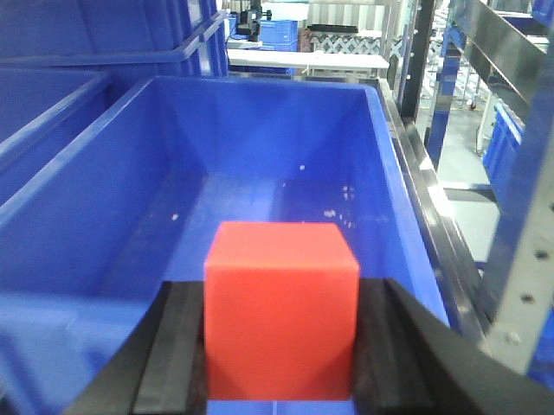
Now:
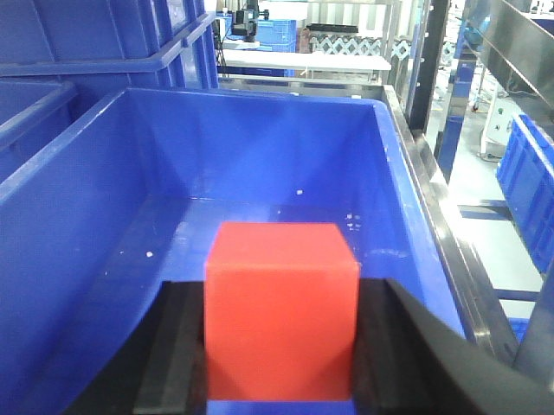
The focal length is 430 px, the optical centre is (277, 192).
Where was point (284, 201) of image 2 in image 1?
[288, 176]
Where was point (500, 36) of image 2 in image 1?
[481, 35]
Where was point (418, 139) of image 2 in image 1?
[408, 126]
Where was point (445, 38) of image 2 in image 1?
[432, 37]
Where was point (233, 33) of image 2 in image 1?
[237, 32]
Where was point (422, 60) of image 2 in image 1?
[412, 54]
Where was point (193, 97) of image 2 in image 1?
[210, 84]
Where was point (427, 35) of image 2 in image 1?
[415, 32]
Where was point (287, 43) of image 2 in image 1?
[289, 43]
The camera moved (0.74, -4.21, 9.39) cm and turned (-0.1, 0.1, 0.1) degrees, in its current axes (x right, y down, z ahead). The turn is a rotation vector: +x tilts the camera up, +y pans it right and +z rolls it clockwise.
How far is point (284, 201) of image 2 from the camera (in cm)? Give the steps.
Same point in image 1: (288, 176)
Lens distortion: small
Corrected for the turn = (288, 176) rotated by (0.1, -0.1, -0.1) degrees = (287, 175)
Shift in y = 175 - 201 = -26 px
Pixels from centre = 175 - 192 = -17 px
Depth = (focal length * move down - pixels from centre * move ahead) / shift = (430 * (-4.21) - (-17) * 9.39) / (-26) = (-1810.3 - (-159.63)) / (-26) = -1650.67 / (-26) = 63.5 cm
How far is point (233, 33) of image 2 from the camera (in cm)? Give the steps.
Same point in image 1: (237, 32)
Lens distortion: small
Corrected for the turn = (237, 32) rotated by (0.1, -0.1, -0.1) degrees = (236, 31)
Shift in x = 236 - 233 = 3 px, too small to triangulate
Depth by eye: about 191.8 cm
